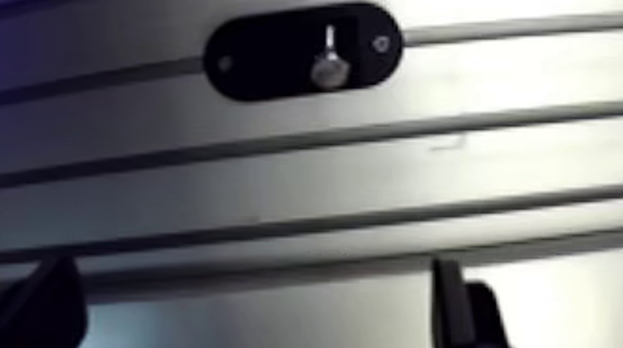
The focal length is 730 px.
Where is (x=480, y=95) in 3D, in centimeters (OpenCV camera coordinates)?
(9.0, -4.3, 38.3)

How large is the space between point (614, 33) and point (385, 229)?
17.1cm

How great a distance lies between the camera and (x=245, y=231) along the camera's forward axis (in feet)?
1.38

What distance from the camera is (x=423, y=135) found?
39.4 cm

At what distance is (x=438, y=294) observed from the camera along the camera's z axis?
0.15 m

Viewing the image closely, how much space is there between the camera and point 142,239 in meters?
0.43

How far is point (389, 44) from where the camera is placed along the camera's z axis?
0.37 metres

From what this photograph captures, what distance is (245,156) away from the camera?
1.327 ft

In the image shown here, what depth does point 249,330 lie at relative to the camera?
1.389ft

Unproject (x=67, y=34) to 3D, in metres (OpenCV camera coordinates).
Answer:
(-0.138, -0.078, 0.387)

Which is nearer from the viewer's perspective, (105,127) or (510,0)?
(510,0)

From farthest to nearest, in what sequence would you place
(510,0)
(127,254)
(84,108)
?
1. (127,254)
2. (84,108)
3. (510,0)

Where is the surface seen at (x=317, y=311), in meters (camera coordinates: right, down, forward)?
(0.003, 0.079, 0.416)

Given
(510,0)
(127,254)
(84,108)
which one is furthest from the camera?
(127,254)

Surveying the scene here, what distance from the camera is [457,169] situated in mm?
398

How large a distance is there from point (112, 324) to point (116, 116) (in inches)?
5.04

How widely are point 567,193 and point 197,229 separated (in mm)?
215

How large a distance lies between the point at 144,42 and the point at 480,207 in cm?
21.0

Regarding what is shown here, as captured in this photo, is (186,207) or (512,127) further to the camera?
(186,207)

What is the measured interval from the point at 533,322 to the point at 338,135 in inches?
6.32

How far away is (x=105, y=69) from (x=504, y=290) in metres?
0.26

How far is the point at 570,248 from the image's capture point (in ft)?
1.31
